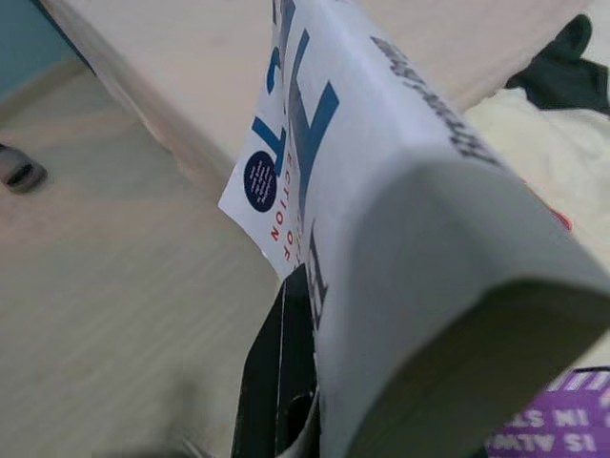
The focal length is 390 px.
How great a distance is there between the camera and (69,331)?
0.918m

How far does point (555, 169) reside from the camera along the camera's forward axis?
321 millimetres

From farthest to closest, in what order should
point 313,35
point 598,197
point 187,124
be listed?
point 187,124, point 598,197, point 313,35

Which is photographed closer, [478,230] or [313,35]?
[478,230]

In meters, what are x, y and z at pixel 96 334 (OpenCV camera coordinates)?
(-0.484, 0.258, 0.893)

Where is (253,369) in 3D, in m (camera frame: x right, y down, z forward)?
(-0.010, 0.027, 0.072)

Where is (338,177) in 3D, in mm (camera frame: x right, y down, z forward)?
(6, -8, 66)

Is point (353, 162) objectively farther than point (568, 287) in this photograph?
Yes

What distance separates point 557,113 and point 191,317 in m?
0.758

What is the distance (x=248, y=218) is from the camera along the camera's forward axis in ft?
0.606

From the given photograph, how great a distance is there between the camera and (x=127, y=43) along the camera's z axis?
56.8 cm

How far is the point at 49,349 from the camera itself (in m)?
0.906

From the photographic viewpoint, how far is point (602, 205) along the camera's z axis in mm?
305

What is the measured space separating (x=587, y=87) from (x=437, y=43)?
0.505ft

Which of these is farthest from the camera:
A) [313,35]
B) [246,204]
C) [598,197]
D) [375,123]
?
[598,197]

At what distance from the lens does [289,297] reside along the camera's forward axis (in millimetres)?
80

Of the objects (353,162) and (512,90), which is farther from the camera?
(512,90)

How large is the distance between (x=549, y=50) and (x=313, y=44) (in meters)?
0.411

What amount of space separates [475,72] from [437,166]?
406 millimetres

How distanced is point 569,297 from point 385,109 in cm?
3.6

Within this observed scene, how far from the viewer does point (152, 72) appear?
0.515m

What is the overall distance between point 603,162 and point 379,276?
358 millimetres

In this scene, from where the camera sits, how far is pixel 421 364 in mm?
42
